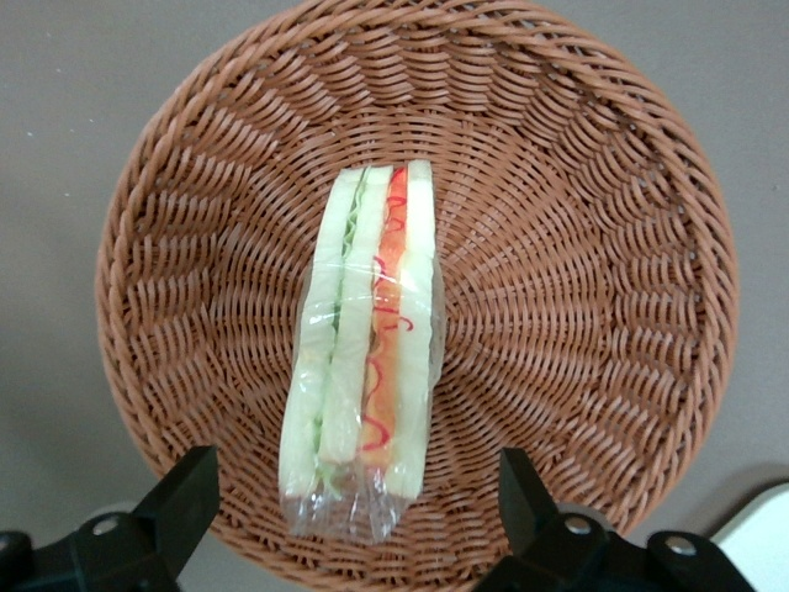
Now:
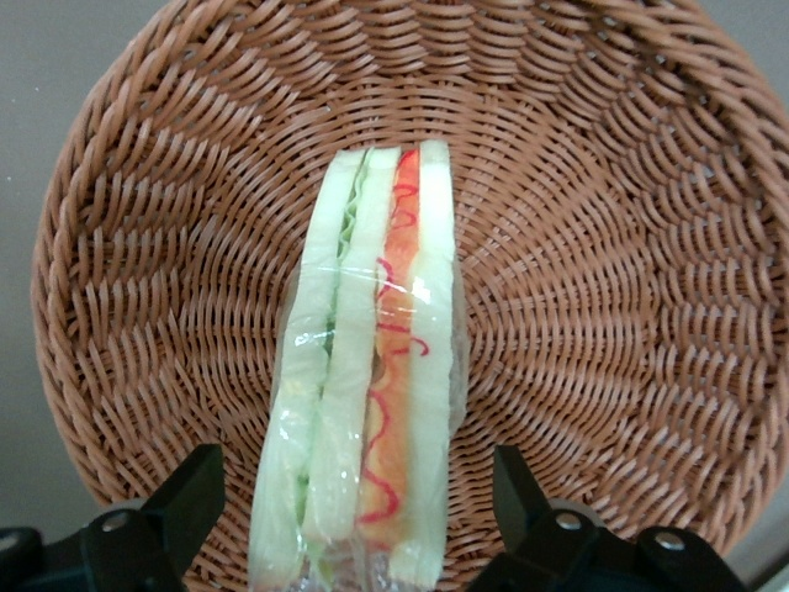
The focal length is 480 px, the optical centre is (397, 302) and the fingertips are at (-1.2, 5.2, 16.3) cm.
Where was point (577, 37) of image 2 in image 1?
[533, 77]
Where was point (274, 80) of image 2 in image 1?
[289, 112]
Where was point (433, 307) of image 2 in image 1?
[417, 294]
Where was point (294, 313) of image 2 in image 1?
[308, 299]
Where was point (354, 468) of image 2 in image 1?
[355, 410]
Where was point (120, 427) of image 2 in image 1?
[164, 399]
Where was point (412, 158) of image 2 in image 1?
[402, 175]
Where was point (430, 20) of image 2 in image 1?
[415, 64]
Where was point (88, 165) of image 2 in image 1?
[142, 185]
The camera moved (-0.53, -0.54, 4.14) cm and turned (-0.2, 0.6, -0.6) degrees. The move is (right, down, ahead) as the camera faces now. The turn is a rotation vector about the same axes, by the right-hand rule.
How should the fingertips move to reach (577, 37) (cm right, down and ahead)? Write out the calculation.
Match in image 1: (533, 77)
Lens distortion: small
With the camera's turn undone = (533, 77) rotated by (0.2, -0.6, 0.6) degrees = (530, 77)
Disparity in x = 530 - 577 = -47 px
Pixels from centre = 530 - 397 = 133 px
Depth = (focal length * move right - pixels from centre * move ahead) / disparity = (480 * (-0.53) - 133 * 4.14) / (-47) = (-254.4 - 550.62) / (-47) = -805.02 / (-47) = 17.1 cm
Right of the camera = (x - centre x) * depth / focal length = (577 - 397) * 17.1 / 480 = 6.4 cm
Down from the camera = (y - centre y) * depth / focal length = (37 - 302) * 17.1 / 480 = -9.4 cm
Offset = (right, down, depth) - fingertips = (6.4, -9.4, 17.1) - (-1.2, 5.2, 16.3) = (7.6, -14.6, 0.8) cm
Would closing now pinch that exact spot? no
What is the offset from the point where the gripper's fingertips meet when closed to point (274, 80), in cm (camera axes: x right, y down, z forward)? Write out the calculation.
Match in image 1: (289, 112)
Lens distortion: small
With the camera's turn undone = (289, 112) rotated by (0.2, -0.6, 0.6) degrees = (286, 108)
Disparity in y = 108 - 80 = 28 px
Pixels from centre = 108 - 302 = -194 px
Depth = (focal length * move down - pixels from centre * move ahead) / disparity = (480 * (-0.54) - (-194) * 4.14) / 28 = (-259.2 - (-803.16)) / 28 = 543.96 / 28 = 19.4 cm
Right of the camera = (x - centre x) * depth / focal length = (274 - 397) * 19.4 / 480 = -5.0 cm
Down from the camera = (y - centre y) * depth / focal length = (80 - 302) * 19.4 / 480 = -9.0 cm
Offset = (right, down, depth) - fingertips = (-5.0, -9.0, 19.4) - (-1.2, 5.2, 16.3) = (-3.8, -14.2, 3.1) cm
Would closing now pinch that exact spot? no
